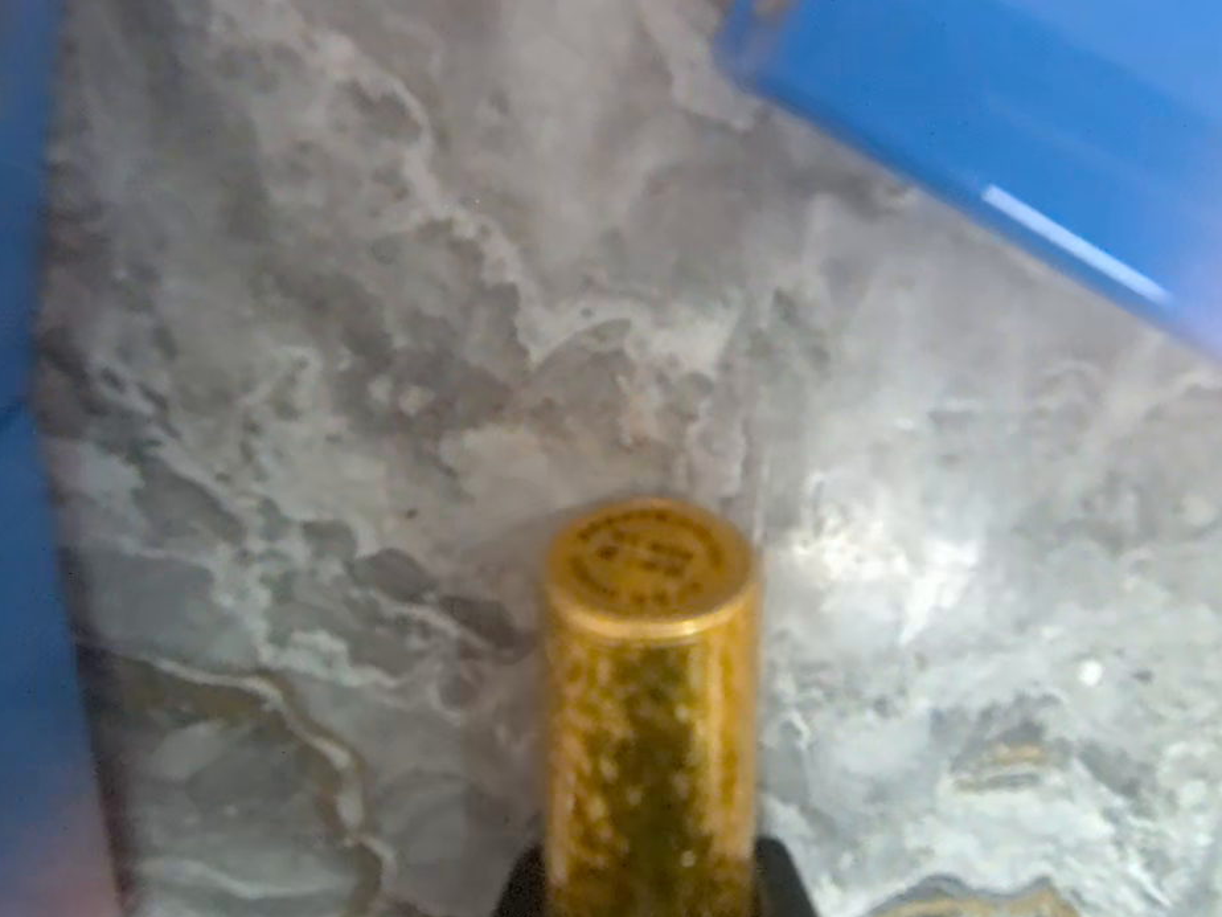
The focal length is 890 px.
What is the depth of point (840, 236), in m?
0.071
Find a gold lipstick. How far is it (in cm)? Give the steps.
Position in the image: (693, 776)
Edge pixels: (545, 825), (754, 827)
Size in the image = sqrt((754 - 545)^2 + (827 - 825)^2) = 209 px
Real size ≈ 1.7 cm
Depth = focal length * real size / size in the image = 890 * 1.7 / 209 = 7.2 cm
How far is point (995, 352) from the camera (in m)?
0.076
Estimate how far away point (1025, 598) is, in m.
0.086
